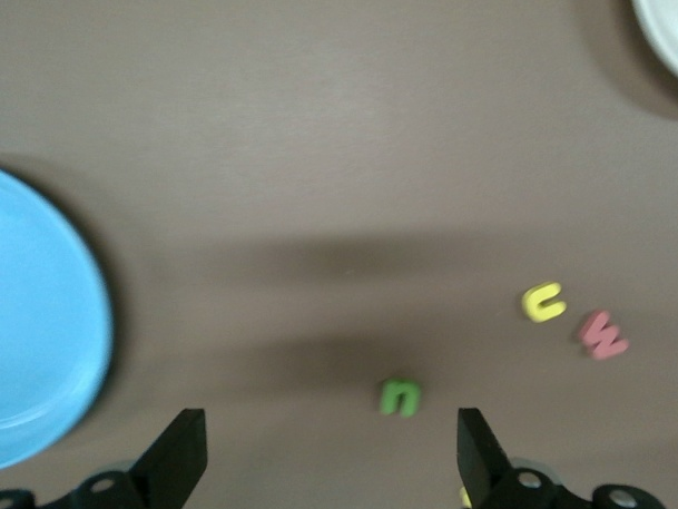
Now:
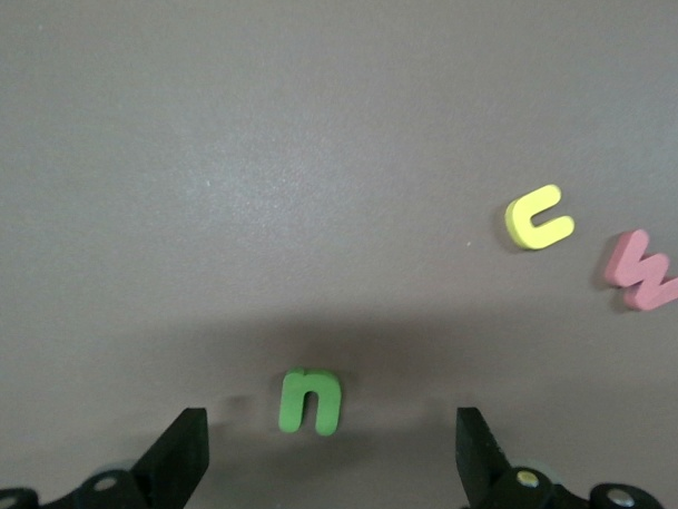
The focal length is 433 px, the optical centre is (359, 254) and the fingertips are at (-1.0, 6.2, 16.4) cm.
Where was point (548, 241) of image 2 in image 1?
[548, 316]
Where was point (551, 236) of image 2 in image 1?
[550, 314]
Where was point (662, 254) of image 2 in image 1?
[616, 325]
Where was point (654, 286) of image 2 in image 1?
[607, 345]
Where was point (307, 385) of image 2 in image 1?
[401, 389]
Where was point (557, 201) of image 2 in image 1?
[558, 292]
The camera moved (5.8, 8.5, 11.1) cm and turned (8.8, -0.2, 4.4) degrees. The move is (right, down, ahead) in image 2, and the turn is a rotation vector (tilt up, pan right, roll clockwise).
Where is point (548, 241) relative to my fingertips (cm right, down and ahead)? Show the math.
Match in image 1: (548, 316)
Lens distortion: small
Corrected for the turn = (548, 316) rotated by (-8.8, 0.2, -4.4) degrees = (563, 371)
Disparity in y = 371 − 241 = 130 px
Pixels from centre = 371 − 254 = 117 px
Depth = (focal length × move down − pixels from centre × move ahead) / disparity = (433 × 8.5 − 117 × 11.1) / 130 = (3680.5 − 1298.7) / 130 = 2381.8 / 130 = 18.3 cm
Right of the camera = (x − centre x) × depth / focal length = (548 − 359) × 18.3 / 433 = 8.0 cm
Down from the camera = (y − centre y) × depth / focal length = (241 − 254) × 18.3 / 433 = -0.5 cm
Offset = (right, down, depth) − fingertips = (8.0, -0.5, 18.3) − (-1.0, 6.2, 16.4) = (9.0, -6.7, 1.9) cm
Between the fingers? no
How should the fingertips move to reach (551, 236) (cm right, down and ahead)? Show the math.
Match in image 1: (550, 314)
Lens distortion: small
Corrected for the turn = (550, 314) rotated by (-8.8, 0.2, -4.4) degrees = (565, 368)
Disparity in y = 368 − 236 = 132 px
Pixels from centre = 368 − 254 = 114 px
Depth = (focal length × move down − pixels from centre × move ahead) / disparity = (433 × 8.5 − 114 × 11.1) / 132 = (3680.5 − 1265.4) / 132 = 2415.1 / 132 = 18.3 cm
Right of the camera = (x − centre x) × depth / focal length = (551 − 359) × 18.3 / 433 = 8.1 cm
Down from the camera = (y − centre y) × depth / focal length = (236 − 254) × 18.3 / 433 = -0.8 cm
Offset = (right, down, depth) − fingertips = (8.1, -0.8, 18.3) − (-1.0, 6.2, 16.4) = (9.1, -7.0, 1.9) cm
Between the fingers? no
